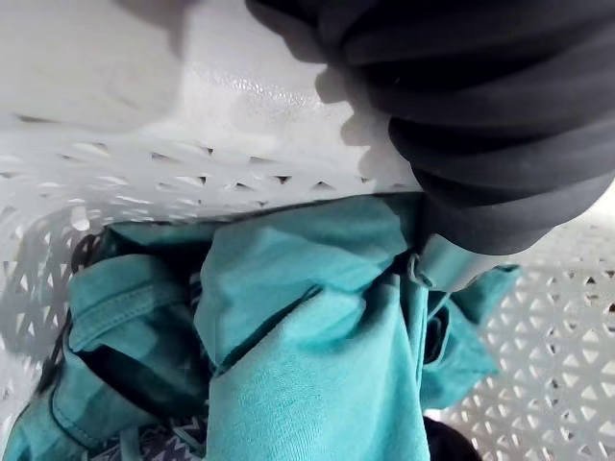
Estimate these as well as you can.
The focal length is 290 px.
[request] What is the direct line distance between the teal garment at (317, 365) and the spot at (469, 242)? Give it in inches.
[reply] 2.2
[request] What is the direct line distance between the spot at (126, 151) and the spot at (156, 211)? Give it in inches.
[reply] 2.2
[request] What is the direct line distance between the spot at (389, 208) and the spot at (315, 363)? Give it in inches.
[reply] 2.1
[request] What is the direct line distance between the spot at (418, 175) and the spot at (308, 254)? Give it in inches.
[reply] 1.6
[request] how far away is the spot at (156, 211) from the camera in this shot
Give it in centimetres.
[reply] 12.1
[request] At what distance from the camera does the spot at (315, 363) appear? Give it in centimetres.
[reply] 8.7
